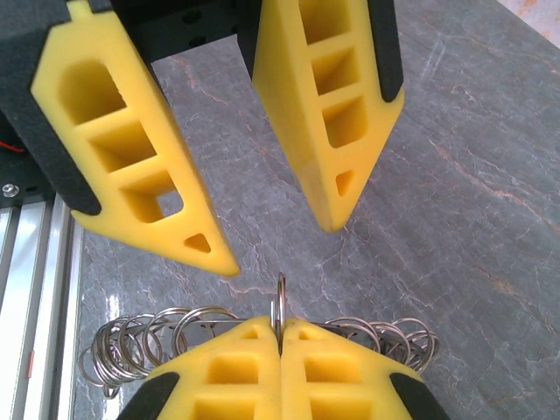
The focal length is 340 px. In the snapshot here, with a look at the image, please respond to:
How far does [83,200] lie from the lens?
2.77 inches

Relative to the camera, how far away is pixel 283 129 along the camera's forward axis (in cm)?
10.5

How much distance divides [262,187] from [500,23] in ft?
1.81

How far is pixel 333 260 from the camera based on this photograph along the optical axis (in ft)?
1.03

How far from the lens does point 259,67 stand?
0.11 m

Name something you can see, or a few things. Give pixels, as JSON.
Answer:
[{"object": "keyring", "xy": [280, 302]}]

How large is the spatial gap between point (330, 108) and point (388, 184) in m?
0.30

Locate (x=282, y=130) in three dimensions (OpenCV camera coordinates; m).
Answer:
(0.000, -0.024, 0.106)

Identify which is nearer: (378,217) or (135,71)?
(135,71)

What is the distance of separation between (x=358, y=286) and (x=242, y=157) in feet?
0.61

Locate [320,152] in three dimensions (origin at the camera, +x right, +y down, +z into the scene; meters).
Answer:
(0.009, -0.013, 0.082)

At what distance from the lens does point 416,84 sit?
47.5 cm

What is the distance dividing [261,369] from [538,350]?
0.31 meters

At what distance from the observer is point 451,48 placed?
1.753 ft

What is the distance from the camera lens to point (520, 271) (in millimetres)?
314

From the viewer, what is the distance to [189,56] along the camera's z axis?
492 mm

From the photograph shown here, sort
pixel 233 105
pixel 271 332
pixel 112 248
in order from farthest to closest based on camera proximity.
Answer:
pixel 233 105 > pixel 112 248 > pixel 271 332

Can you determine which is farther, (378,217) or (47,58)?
(378,217)
